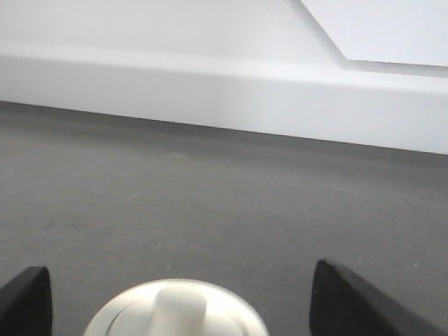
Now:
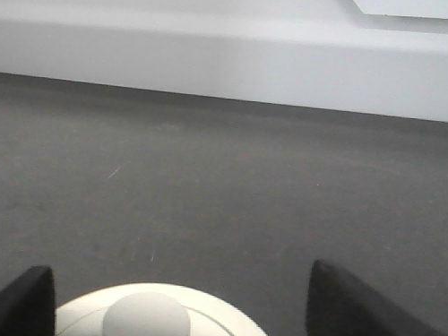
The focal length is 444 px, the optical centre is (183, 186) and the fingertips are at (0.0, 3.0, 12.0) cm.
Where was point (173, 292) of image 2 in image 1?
[192, 287]
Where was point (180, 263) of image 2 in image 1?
[191, 272]
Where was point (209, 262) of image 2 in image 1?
[214, 271]
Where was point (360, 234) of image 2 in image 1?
[339, 249]
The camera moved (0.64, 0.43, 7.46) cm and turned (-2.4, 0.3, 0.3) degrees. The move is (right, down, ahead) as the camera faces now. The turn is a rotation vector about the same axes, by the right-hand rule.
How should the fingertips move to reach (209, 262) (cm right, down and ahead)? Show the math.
In image 1: (214, 271)
Lens distortion: small
With the camera's turn undone = (214, 271) rotated by (2.4, -0.3, -0.3) degrees = (212, 252)
Disparity in y = 252 - 262 = -10 px
Pixels from centre = 252 - 186 = 66 px
Depth = (focal length · move down - pixels from centre · move ahead) / disparity = (444 · 0.43 - 66 · 7.46) / (-10) = (190.92 - 492.36) / (-10) = -301.44 / (-10) = 30.1 cm
Right of the camera = (x - centre x) · depth / focal length = (209 - 183) · 30.1 / 444 = 1.8 cm
Down from the camera = (y - centre y) · depth / focal length = (262 - 186) · 30.1 / 444 = 5.2 cm
From the fingertips = (right, down, depth) - fingertips = (1.8, 5.2, 30.1) - (0.0, 3.0, 12.0) = (1.8, 2.2, 18.1) cm
Would the fingertips close on that exact spot? no
